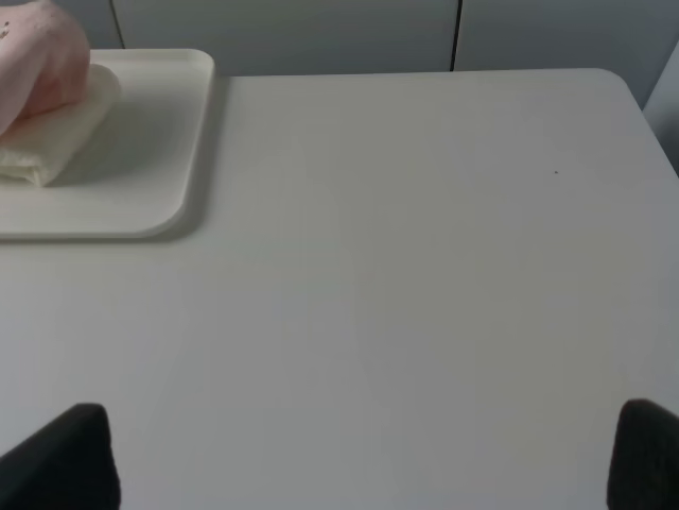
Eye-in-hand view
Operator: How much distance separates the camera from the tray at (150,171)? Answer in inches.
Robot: Around 21.4 in.
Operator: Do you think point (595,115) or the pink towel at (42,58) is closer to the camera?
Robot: It looks like the pink towel at (42,58) is nearer.
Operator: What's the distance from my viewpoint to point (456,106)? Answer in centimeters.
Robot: 60.2 cm.
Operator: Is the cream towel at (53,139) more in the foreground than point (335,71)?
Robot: Yes
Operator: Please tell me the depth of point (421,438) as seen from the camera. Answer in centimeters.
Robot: I'd say 38.8 cm.
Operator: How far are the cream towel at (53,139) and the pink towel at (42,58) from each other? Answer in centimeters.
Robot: roughly 6.6 cm
